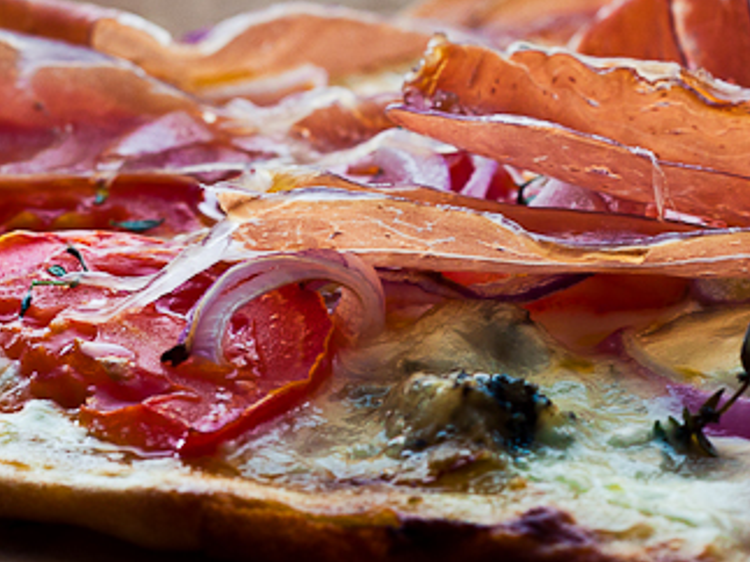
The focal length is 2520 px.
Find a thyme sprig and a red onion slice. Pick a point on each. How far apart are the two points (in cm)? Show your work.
Thyme sprig: pixel (748, 379), depth ≈ 29.4 cm
Red onion slice: pixel (275, 277), depth ≈ 30.6 cm
Offset across the image ≈ 5.7 cm
Depth offset = 30.6 - 29.4 = 1.2 cm
Total distance = √(offset across the image² + depth offset²) = √(5.7² + 1.2²) = 5.8 cm
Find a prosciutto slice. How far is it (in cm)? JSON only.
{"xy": [679, 249], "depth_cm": 30.8}
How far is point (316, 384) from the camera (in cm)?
30.5
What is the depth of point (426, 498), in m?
0.28
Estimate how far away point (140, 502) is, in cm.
28.4
